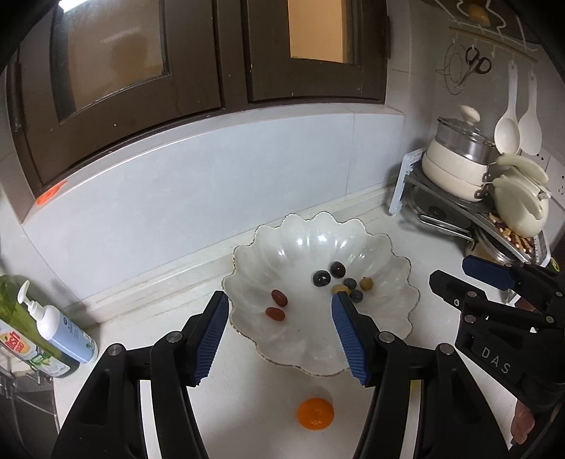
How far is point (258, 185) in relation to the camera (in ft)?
1.107

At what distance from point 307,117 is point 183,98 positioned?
194mm

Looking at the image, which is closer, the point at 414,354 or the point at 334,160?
the point at 414,354

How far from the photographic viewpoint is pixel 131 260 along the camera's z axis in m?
0.291

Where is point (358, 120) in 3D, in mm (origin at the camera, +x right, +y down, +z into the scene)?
(148, -225, 349)

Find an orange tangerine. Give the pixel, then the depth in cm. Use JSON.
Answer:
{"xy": [315, 413], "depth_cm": 19.0}

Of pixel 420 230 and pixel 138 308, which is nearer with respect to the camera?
pixel 138 308

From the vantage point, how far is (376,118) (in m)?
0.365

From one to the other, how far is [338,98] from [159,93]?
0.339 metres

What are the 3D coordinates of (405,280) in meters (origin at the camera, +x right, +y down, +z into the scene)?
(0.194, 0.063, 0.294)

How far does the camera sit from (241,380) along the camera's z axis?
25.2cm

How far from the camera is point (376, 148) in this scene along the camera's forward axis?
0.418 meters

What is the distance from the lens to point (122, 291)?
30.7 cm

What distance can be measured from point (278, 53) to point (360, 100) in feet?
0.751

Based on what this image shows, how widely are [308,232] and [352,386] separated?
271mm

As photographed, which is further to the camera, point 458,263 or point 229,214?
point 458,263

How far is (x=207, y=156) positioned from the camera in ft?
0.873

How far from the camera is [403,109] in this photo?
0.395 metres
